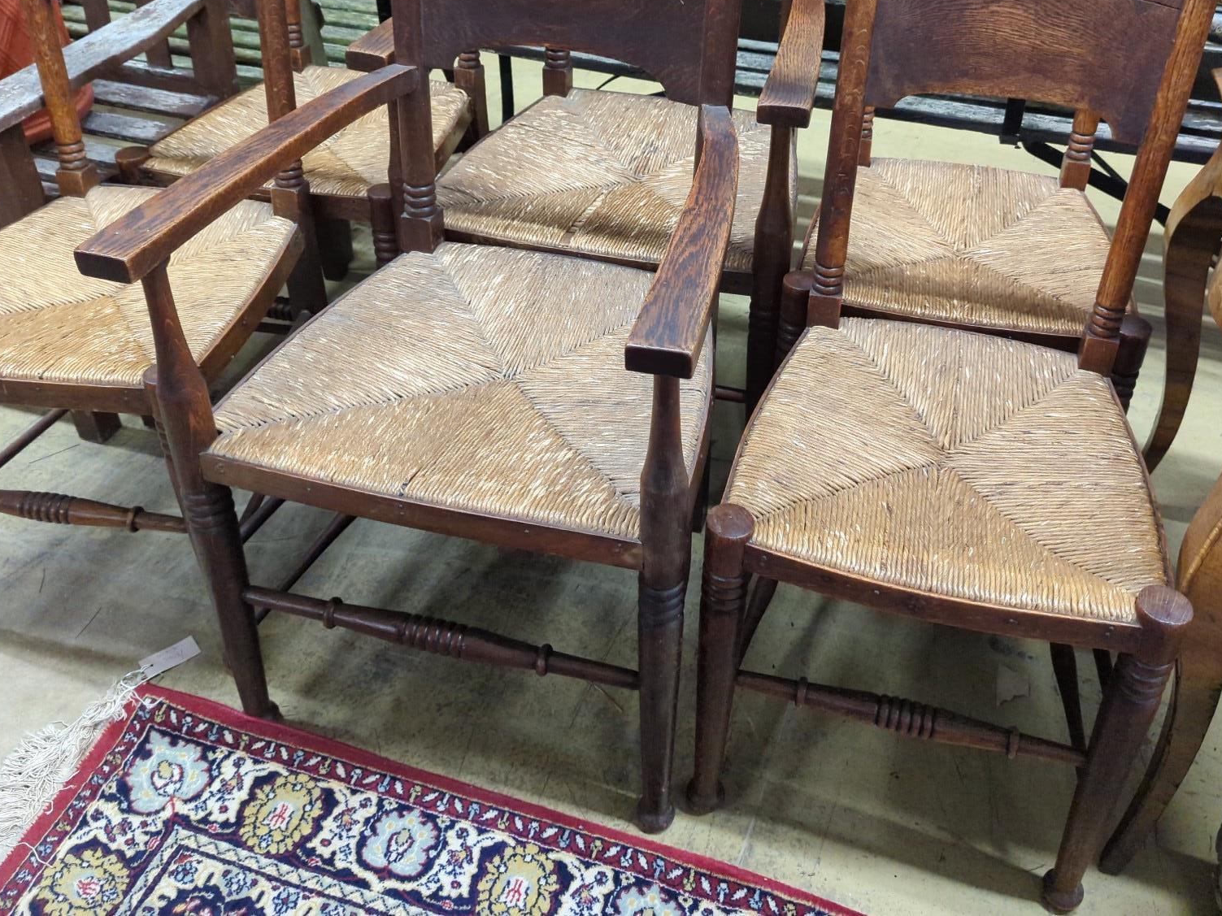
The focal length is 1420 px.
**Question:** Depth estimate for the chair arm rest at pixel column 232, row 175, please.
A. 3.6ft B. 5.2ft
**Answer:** B

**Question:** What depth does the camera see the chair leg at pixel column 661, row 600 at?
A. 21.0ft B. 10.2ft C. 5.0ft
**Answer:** C

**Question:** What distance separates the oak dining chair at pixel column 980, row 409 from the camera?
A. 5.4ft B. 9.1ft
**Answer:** A

